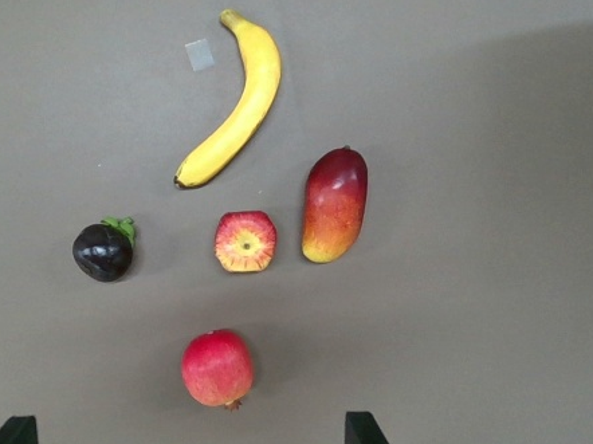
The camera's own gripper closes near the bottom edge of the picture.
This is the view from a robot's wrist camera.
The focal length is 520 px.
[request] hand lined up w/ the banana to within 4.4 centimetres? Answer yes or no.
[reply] No.
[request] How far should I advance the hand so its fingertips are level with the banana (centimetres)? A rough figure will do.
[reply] 38 centimetres.
